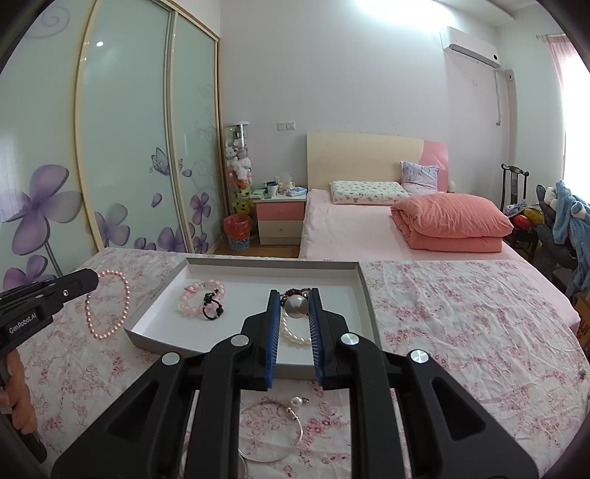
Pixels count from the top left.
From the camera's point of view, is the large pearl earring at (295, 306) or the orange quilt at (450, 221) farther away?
orange quilt
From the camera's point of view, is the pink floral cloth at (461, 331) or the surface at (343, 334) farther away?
pink floral cloth at (461, 331)
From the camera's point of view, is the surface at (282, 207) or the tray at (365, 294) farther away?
surface at (282, 207)
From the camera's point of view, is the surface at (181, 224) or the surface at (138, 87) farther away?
surface at (181, 224)
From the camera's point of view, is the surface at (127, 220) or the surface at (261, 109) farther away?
surface at (261, 109)
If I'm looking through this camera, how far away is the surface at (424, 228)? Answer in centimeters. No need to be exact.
101
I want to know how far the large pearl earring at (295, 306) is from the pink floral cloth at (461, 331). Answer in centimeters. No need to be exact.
29
